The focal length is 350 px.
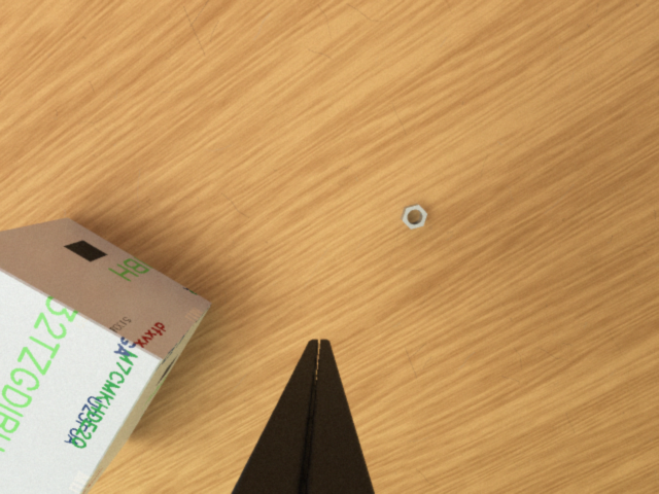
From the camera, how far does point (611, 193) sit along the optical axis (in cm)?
20.4

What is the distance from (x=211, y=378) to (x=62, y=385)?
90mm

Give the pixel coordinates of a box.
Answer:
[79,352]

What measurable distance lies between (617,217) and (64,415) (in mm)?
316

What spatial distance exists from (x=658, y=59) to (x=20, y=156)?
0.361 m

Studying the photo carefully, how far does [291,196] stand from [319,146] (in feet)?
0.108

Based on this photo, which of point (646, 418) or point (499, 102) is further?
point (646, 418)

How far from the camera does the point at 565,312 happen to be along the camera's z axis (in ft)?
0.728

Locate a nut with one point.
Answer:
[419,220]

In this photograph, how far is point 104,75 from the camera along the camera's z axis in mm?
194

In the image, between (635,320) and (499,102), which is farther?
(635,320)

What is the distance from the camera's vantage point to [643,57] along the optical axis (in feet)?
0.612

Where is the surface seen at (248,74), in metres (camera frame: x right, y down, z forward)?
(-0.045, -0.095, 0.192)

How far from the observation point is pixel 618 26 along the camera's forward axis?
18.3cm

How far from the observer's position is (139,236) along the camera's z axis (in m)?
0.215

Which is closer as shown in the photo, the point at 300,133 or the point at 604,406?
the point at 300,133

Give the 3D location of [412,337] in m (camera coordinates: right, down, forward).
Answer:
(0.054, 0.059, 0.228)

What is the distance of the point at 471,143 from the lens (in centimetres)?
19.9

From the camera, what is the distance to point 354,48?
7.41 inches
